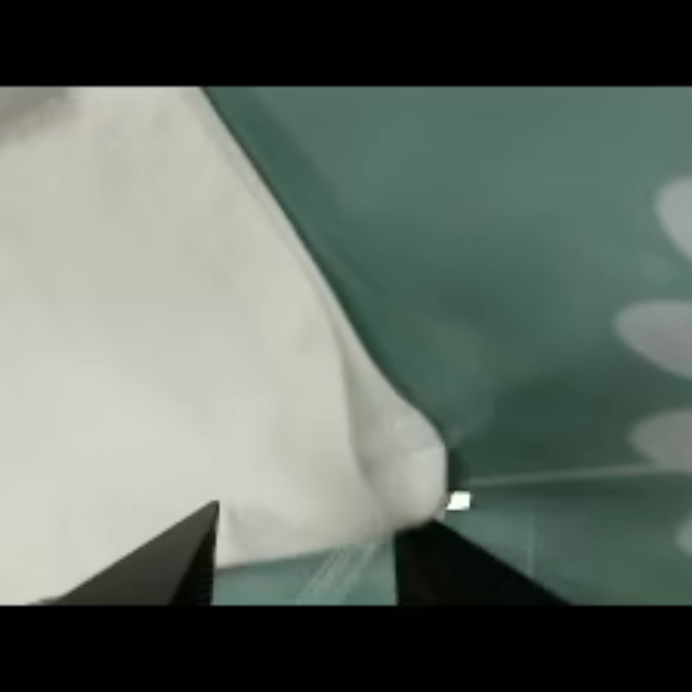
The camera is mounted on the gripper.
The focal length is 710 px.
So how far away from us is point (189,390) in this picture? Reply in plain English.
Its depth is about 197 mm.
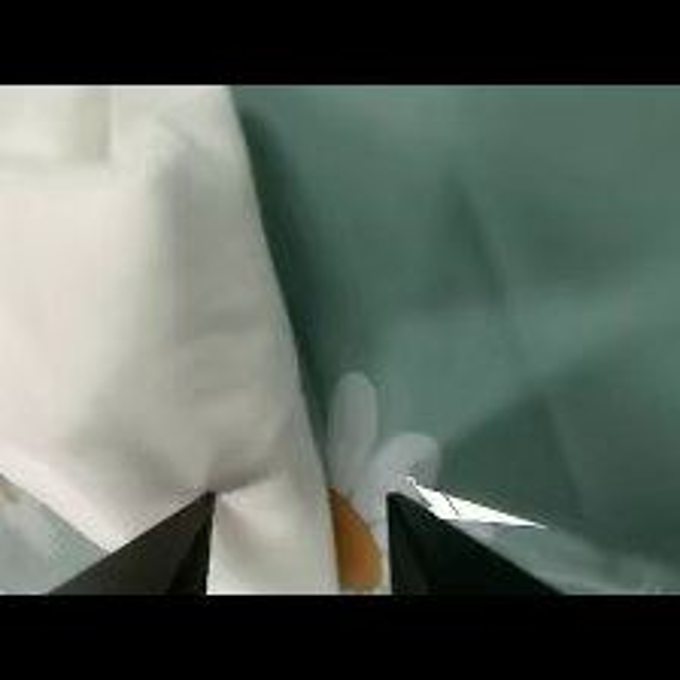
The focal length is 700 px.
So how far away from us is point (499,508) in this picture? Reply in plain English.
Its depth is about 158 mm.
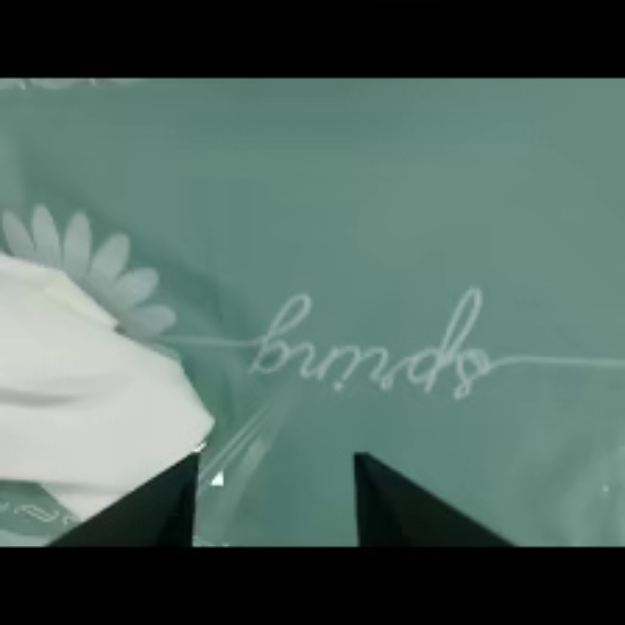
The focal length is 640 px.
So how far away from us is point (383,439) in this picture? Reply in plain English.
Its depth is about 281 mm.
